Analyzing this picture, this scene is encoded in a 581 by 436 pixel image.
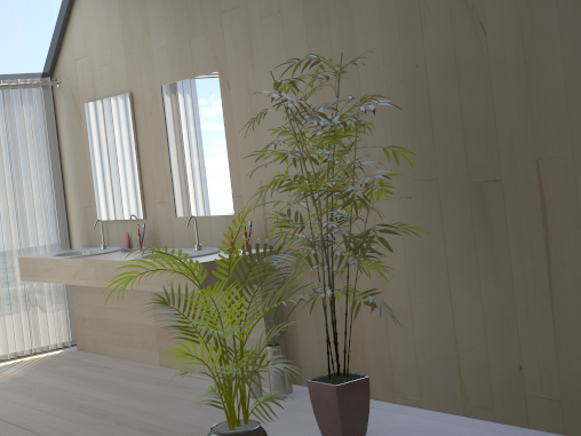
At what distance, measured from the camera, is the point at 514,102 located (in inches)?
174

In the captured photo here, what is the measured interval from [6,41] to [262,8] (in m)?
12.6

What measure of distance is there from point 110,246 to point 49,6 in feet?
36.7

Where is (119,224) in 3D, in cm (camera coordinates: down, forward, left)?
(5, 718, 123)

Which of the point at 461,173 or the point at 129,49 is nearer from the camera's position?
the point at 461,173

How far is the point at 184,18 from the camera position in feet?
20.4

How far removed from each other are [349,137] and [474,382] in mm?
1264

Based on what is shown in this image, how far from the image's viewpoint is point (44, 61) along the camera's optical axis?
17370mm

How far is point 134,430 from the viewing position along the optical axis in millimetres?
5117

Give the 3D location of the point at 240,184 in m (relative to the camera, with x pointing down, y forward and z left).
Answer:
(-0.20, 5.99, 0.30)

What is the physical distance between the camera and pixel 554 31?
4.21 meters

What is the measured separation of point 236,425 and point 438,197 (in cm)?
144

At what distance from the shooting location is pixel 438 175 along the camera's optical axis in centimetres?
479

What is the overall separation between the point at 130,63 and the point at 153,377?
211 cm

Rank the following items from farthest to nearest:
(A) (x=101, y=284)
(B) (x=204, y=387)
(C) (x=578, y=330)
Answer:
1. (A) (x=101, y=284)
2. (B) (x=204, y=387)
3. (C) (x=578, y=330)

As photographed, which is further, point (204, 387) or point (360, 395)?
point (204, 387)

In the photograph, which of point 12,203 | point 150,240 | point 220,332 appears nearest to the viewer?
point 220,332

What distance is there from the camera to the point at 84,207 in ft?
24.8

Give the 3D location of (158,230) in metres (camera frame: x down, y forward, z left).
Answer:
(0.08, 6.78, 0.89)

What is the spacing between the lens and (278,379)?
18.0ft

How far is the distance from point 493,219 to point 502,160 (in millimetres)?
267

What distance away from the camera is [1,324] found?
289 inches
